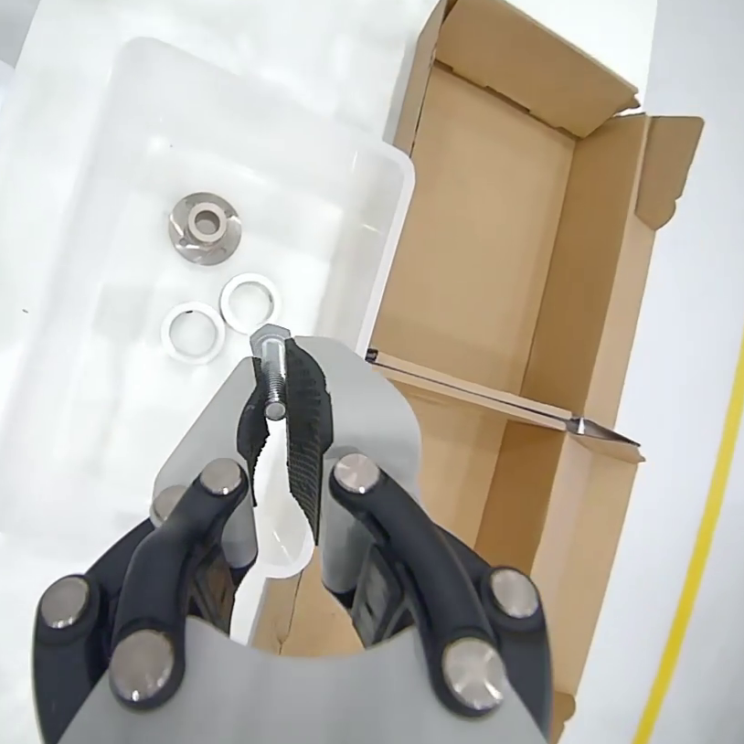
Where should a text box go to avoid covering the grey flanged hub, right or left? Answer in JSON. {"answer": "right"}
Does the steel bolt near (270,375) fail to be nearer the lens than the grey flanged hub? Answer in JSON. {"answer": "no"}
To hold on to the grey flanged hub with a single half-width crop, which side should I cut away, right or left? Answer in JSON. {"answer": "right"}
